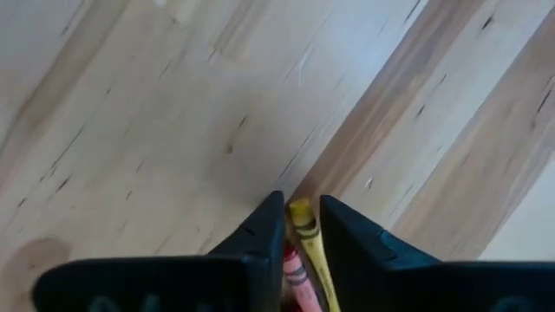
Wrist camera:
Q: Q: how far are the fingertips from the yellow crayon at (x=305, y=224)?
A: Roughly 0.8 cm
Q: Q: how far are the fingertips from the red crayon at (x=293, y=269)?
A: Roughly 2.6 cm
